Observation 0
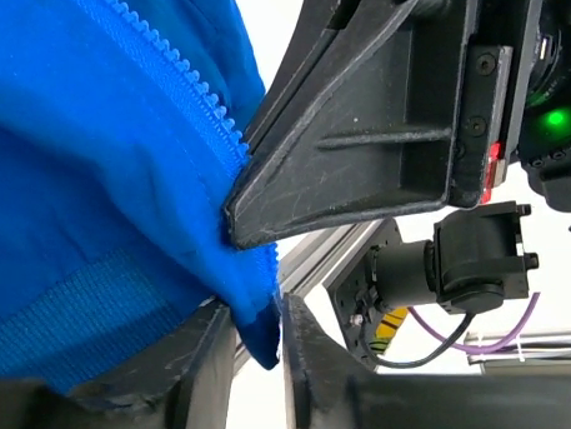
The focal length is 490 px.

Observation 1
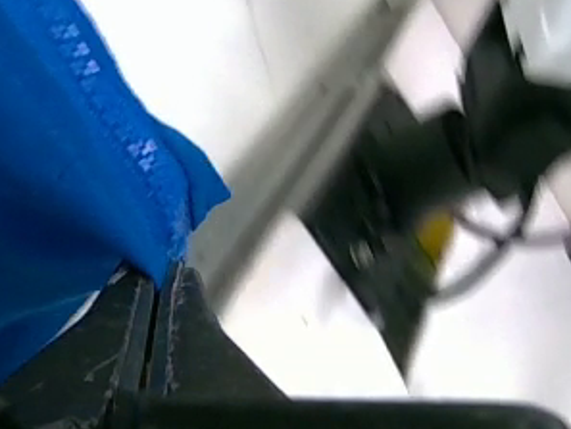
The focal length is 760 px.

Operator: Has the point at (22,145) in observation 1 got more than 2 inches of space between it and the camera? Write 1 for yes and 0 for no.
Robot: 1
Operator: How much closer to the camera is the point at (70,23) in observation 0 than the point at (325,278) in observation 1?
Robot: 11.4 inches
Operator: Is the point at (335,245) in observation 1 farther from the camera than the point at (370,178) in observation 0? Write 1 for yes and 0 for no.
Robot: 1
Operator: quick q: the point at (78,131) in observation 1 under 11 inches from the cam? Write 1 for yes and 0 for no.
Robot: 1
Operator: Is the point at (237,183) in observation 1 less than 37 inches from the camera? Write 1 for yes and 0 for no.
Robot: 1
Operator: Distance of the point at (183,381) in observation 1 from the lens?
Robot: about 3.4 inches
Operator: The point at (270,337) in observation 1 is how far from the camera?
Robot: about 13.9 inches
